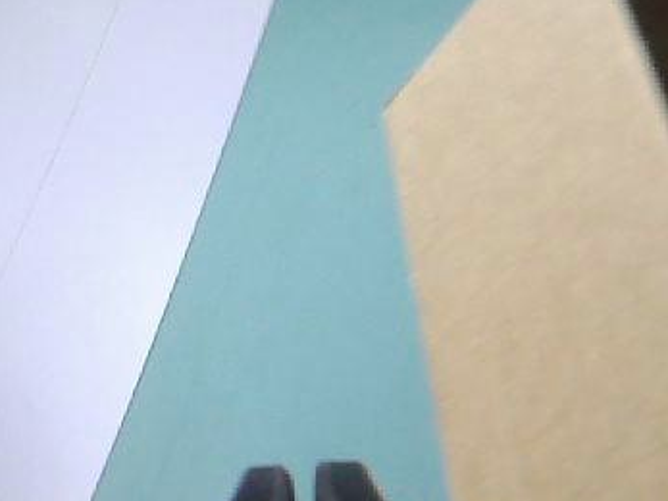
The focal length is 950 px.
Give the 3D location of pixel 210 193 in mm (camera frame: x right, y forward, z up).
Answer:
(-91, 698, 42)

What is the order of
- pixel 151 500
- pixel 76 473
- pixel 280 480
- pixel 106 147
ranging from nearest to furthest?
pixel 280 480 → pixel 151 500 → pixel 76 473 → pixel 106 147

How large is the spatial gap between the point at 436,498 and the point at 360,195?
21.3 centimetres

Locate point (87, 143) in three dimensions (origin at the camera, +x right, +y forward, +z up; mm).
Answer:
(-531, 2041, 230)

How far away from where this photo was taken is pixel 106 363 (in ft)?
5.495

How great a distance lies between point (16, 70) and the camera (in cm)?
238.0

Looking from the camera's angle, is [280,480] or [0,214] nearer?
[280,480]

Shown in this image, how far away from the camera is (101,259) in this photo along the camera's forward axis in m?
1.829

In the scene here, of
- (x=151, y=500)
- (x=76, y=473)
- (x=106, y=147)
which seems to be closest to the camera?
(x=151, y=500)

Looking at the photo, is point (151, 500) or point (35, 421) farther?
point (35, 421)

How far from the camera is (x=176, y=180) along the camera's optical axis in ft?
6.034

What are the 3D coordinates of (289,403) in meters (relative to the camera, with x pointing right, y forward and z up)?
(-0.026, 0.550, -0.089)

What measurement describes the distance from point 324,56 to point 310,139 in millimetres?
77

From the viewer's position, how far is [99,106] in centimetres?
208.9

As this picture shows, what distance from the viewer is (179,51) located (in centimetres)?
204.1

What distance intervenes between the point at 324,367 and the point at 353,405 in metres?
0.036

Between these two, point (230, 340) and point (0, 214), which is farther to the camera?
point (0, 214)

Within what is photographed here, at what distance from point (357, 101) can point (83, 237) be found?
4.352 ft

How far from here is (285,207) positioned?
2.109ft

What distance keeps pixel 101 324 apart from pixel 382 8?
1.183 metres

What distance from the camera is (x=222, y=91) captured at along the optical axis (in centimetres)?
191.0

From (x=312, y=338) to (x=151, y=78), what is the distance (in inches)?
62.28

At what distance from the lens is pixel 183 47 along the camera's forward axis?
204.2 centimetres
